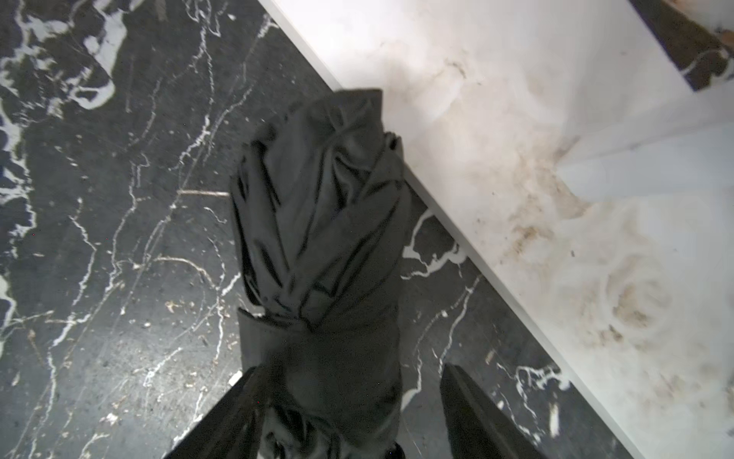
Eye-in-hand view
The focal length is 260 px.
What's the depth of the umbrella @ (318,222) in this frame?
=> 3.3 in
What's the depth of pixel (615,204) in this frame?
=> 5.7 in
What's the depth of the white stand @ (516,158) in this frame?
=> 5.5 in
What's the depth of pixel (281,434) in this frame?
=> 3.8 in
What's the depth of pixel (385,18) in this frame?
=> 5.2 in
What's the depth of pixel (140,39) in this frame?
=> 5.4 in
